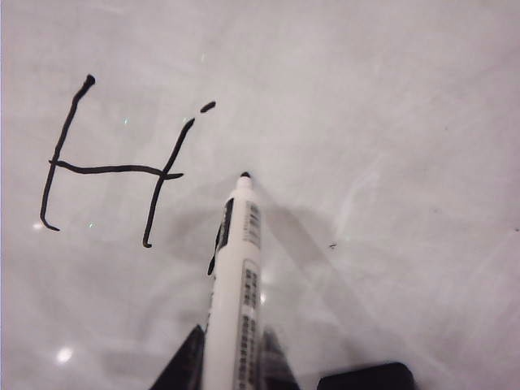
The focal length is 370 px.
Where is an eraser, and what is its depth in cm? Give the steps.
Position in the image: (366, 378)
Edge pixels: (327, 375), (413, 375)
Span in pixels = 413 - 327 = 86 px
Actual span ≈ 4.3 cm
Distance = focal length × actual span / span in pixels = 370 × 4.3 / 86 = 18.5 cm
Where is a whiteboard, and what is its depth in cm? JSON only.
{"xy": [390, 122], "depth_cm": 15.1}
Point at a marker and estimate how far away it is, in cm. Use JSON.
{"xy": [240, 277], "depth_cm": 10.8}
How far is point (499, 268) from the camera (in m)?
0.161
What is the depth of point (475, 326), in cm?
17.2
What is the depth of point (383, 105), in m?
0.149
